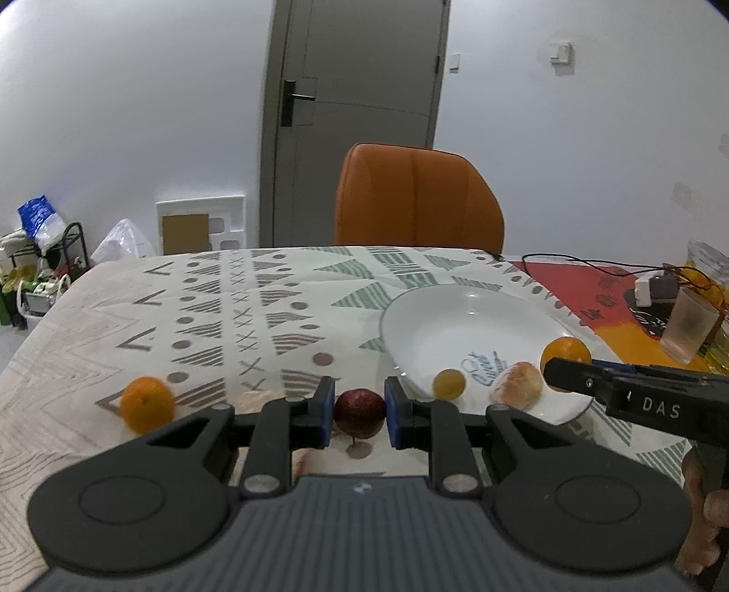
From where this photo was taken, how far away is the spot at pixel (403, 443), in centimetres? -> ~9.9 centimetres
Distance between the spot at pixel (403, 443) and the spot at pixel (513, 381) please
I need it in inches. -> ~8.0 inches
